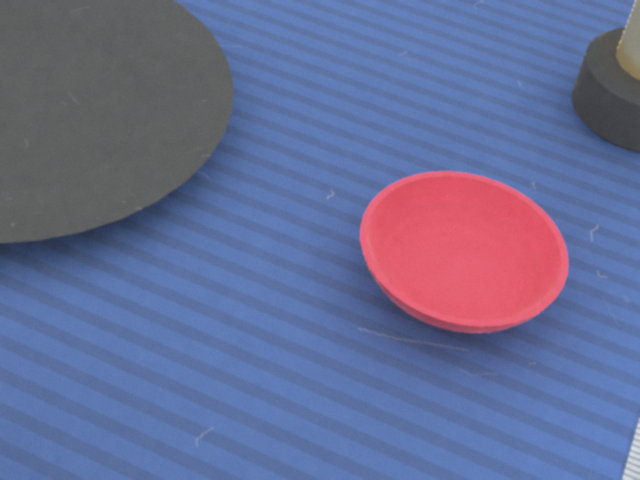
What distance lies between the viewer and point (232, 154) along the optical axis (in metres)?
0.510

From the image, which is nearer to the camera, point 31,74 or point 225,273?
point 225,273

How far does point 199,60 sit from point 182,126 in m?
0.049

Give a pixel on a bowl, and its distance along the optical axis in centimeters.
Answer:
(463, 251), 47.6 centimeters

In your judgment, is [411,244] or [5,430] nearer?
[5,430]

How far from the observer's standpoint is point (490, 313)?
17.77 inches

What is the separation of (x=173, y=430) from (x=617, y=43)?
12.14 inches

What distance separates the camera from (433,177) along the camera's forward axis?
47.7cm

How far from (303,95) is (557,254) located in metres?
0.165

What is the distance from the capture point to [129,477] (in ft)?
1.266

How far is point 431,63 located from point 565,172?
101 millimetres

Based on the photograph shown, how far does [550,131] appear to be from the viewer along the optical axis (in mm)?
547

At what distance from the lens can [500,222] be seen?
0.480m

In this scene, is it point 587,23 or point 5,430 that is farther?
point 587,23

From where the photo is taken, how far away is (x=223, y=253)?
0.465m

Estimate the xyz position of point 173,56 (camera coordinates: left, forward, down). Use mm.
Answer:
(75, 538, -93)

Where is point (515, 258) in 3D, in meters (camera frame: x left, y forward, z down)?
(-0.087, 0.472, 0.008)

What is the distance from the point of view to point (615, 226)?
0.503 metres
